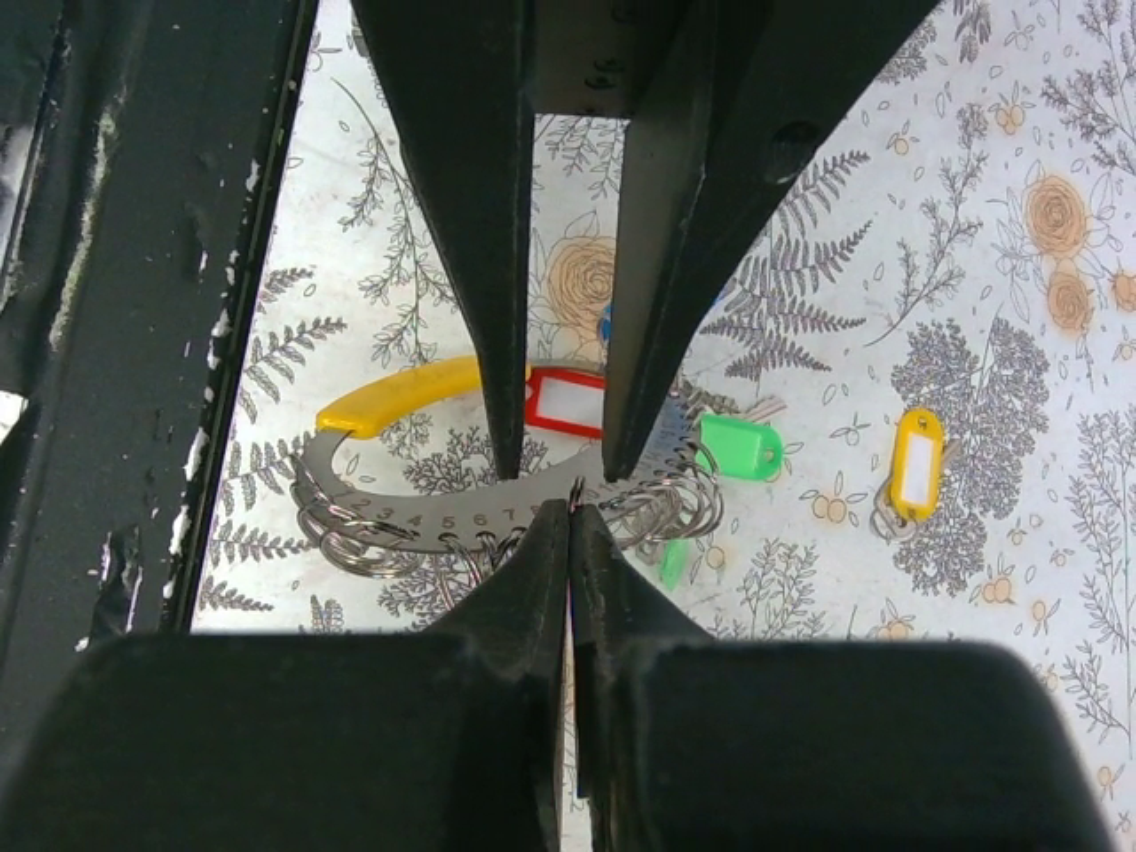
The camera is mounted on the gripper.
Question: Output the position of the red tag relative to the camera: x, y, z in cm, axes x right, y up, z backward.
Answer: [-0.3, 1.2, -25.2]

